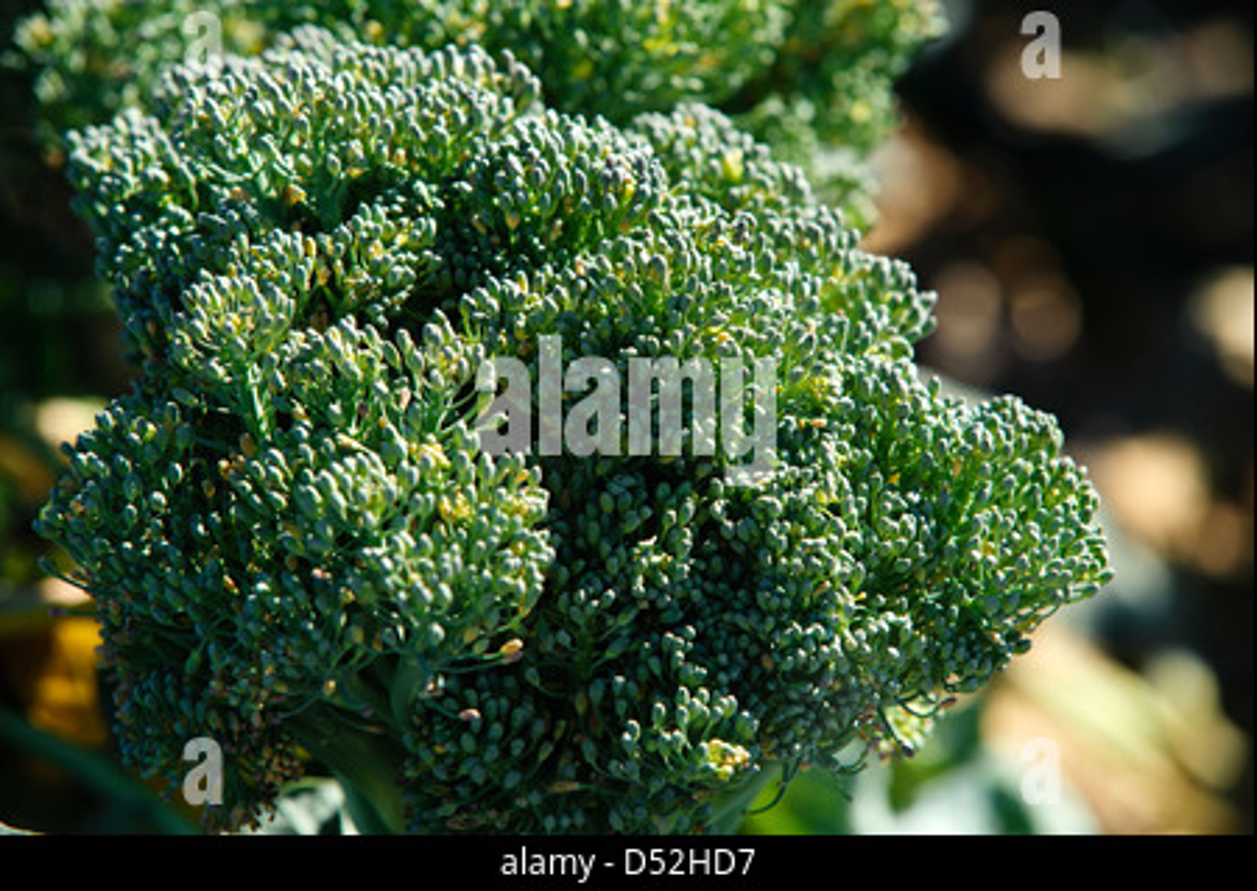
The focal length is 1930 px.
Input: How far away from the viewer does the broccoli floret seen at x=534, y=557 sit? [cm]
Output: I'd say 24.5 centimetres.
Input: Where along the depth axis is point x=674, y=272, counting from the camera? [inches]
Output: It's about 10.2 inches away.
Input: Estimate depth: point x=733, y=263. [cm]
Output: Close to 26.4 centimetres.
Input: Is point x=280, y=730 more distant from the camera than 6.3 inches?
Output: Yes.
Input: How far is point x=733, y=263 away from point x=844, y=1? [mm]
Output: Looks like 101 millimetres.
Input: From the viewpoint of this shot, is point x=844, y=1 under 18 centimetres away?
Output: No.
